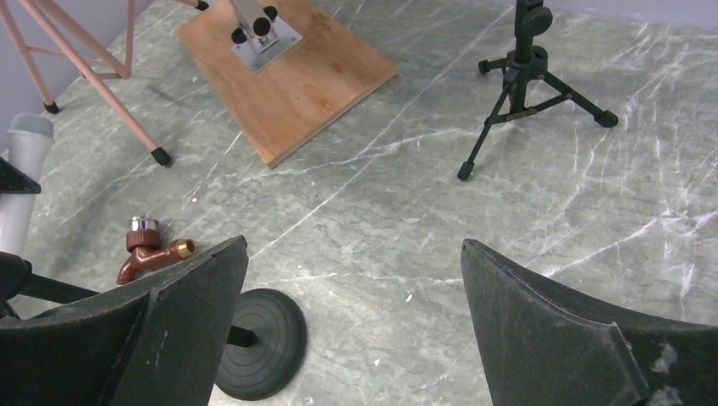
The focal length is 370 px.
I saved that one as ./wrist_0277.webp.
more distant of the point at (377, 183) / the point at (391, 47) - The point at (391, 47)
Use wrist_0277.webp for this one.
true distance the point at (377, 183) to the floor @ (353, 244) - 7.8 cm
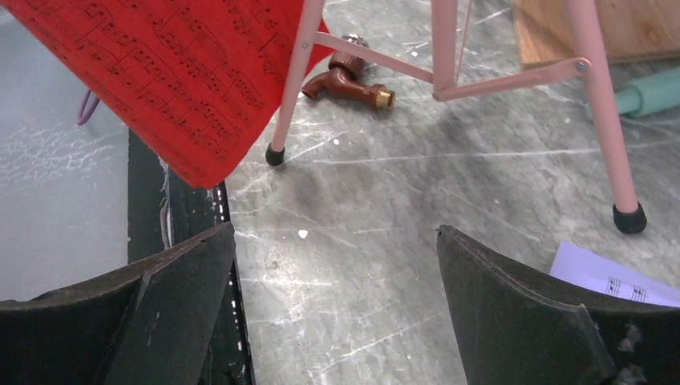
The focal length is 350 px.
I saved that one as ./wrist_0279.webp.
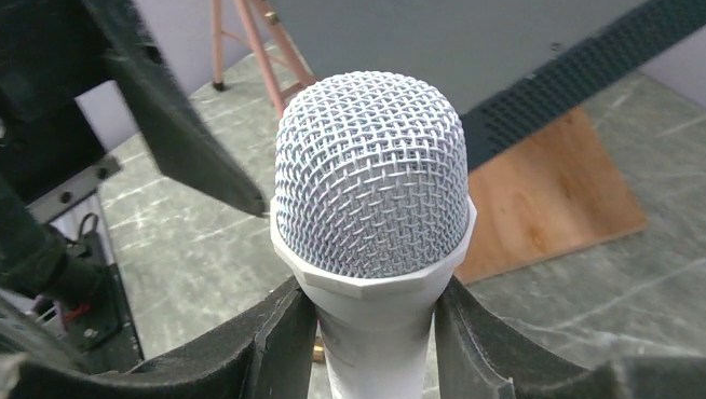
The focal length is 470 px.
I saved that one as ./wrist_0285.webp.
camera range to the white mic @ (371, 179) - 8.9 cm
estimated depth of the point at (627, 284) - 43.3 cm
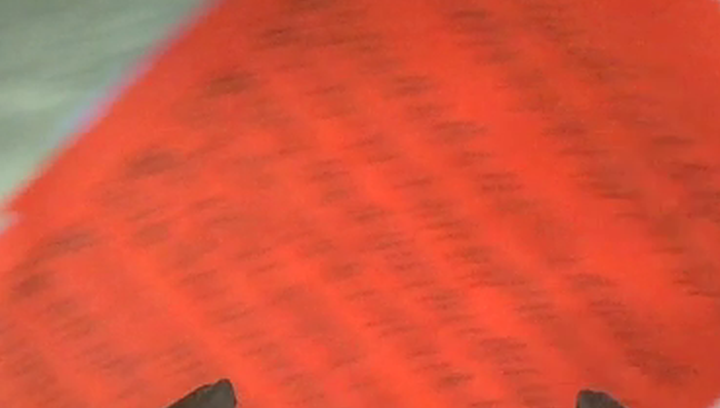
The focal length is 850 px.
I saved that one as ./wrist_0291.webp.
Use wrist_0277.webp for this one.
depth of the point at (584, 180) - 37.0 cm
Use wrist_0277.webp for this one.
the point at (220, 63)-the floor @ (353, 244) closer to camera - The floor @ (353, 244)
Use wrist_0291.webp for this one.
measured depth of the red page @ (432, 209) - 28.0 cm
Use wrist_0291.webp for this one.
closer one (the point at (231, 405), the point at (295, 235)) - The point at (231, 405)
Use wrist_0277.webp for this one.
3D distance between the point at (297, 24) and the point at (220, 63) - 14.6 cm
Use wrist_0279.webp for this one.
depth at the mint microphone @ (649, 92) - 29.1 cm
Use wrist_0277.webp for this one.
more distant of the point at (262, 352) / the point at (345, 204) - The point at (345, 204)
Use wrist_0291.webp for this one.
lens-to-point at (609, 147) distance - 27.2 cm
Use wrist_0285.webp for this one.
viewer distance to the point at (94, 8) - 19.8 cm
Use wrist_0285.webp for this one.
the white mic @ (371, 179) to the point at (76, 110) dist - 19.8 cm
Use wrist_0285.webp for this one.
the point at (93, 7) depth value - 19.8 cm
